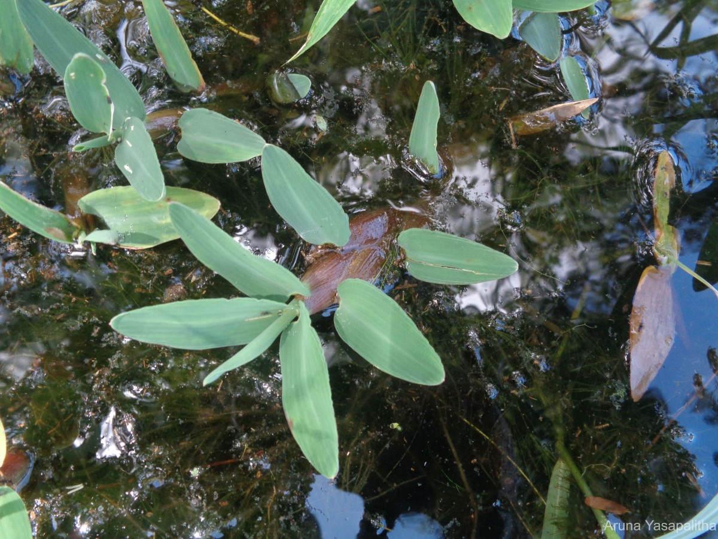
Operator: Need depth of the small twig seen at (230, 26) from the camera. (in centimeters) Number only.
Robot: 26.3
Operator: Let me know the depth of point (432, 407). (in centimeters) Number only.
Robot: 25.0
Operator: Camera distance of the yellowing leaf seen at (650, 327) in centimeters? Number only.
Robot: 25.1
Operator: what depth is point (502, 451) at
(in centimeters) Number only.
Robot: 25.0
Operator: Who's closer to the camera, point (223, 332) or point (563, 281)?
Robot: point (223, 332)
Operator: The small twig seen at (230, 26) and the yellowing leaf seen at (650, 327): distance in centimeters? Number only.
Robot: 24.8
